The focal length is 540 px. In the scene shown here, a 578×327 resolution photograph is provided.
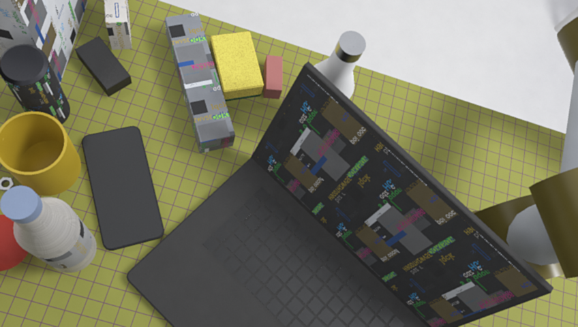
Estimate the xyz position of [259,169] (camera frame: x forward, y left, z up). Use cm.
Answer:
(74.5, 4.1, -0.9)

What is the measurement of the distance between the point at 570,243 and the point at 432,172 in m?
0.295

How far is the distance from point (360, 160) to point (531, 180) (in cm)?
37.0

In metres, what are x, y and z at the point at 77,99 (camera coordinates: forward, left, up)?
(0.743, 0.291, 0.088)

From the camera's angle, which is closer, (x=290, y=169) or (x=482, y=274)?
(x=482, y=274)

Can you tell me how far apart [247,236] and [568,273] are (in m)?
0.375

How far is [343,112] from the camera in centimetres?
58.0

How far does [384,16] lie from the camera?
1.789 m

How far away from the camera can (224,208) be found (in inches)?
28.31

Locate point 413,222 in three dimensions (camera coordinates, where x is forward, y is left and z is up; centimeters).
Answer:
(61.2, -14.1, -6.7)

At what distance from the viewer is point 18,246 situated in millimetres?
623

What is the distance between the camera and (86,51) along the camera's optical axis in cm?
74.3

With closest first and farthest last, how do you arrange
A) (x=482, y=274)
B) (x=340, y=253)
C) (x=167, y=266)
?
1. (x=482, y=274)
2. (x=167, y=266)
3. (x=340, y=253)

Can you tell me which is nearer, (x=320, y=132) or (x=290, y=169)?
(x=320, y=132)

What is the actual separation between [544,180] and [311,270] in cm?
31.1

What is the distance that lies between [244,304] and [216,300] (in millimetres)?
36

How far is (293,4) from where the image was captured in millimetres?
1740

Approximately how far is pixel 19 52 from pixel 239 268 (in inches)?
14.39

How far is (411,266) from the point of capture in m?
0.661

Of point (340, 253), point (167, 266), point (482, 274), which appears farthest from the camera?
point (340, 253)

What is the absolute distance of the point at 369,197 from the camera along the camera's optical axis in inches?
25.04

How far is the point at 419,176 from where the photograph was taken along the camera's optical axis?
565mm
